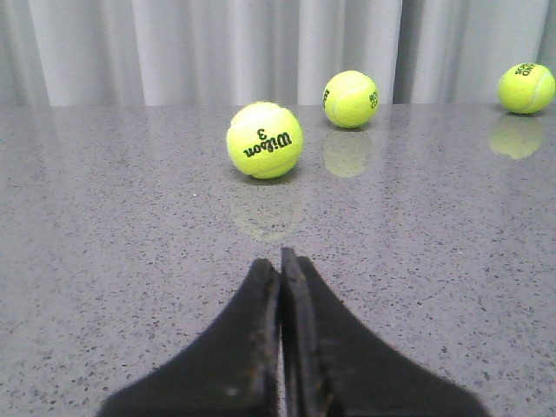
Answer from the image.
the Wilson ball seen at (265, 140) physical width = 68 millimetres.
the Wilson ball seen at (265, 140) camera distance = 358 millimetres.
